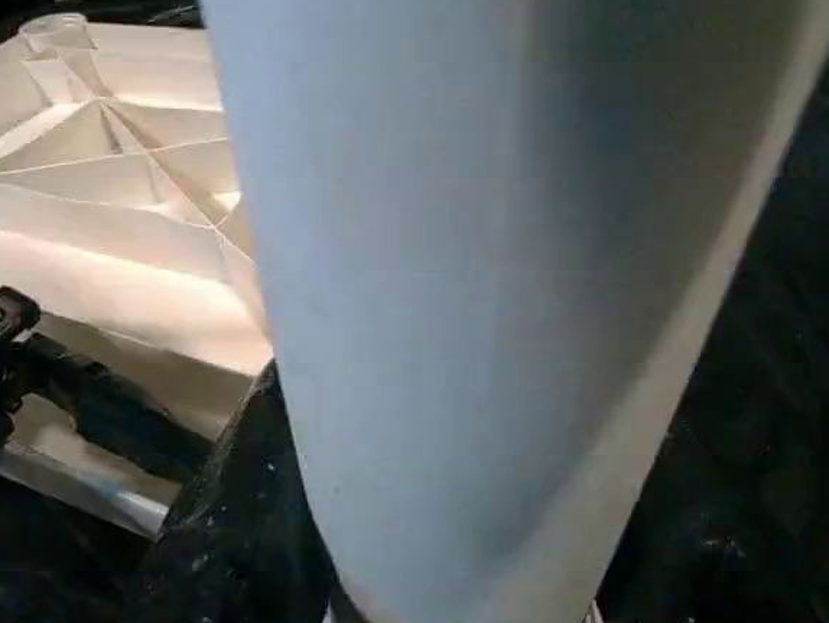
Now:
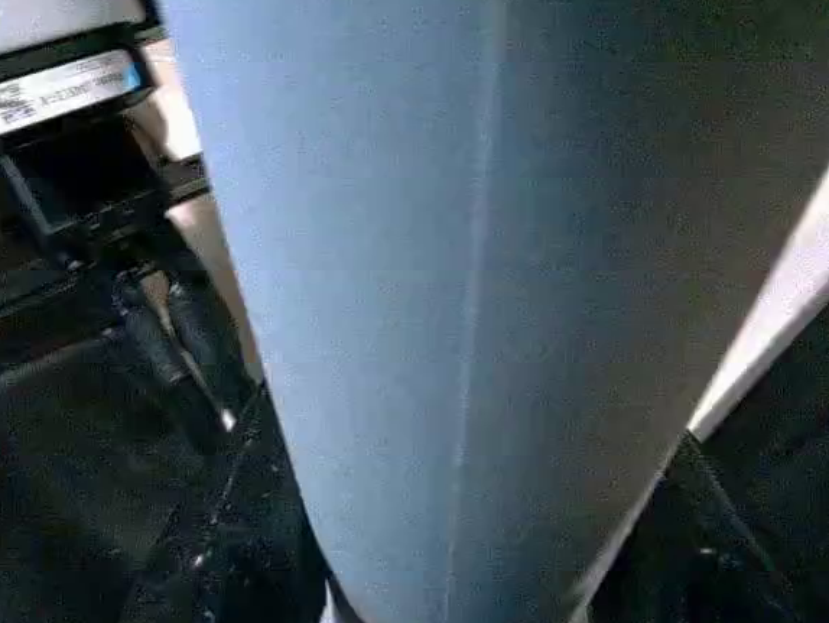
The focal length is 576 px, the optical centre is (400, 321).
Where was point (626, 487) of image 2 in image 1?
on the gripper
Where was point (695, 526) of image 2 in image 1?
on the gripper
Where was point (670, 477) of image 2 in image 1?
on the gripper
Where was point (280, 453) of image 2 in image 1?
on the gripper
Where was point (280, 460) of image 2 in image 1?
on the gripper
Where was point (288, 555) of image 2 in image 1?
on the gripper
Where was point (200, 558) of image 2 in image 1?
on the gripper
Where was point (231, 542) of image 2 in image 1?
on the gripper
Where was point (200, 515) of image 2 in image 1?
on the gripper
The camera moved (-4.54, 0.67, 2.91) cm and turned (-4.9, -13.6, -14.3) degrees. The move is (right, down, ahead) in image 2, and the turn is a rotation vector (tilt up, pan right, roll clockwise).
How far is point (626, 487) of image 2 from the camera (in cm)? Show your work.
In image 1: it moves with the camera, so can't triangulate
Depth ≈ 6.6 cm
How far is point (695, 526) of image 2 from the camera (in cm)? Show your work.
In image 1: it moves with the camera, so can't triangulate
Depth ≈ 7.0 cm
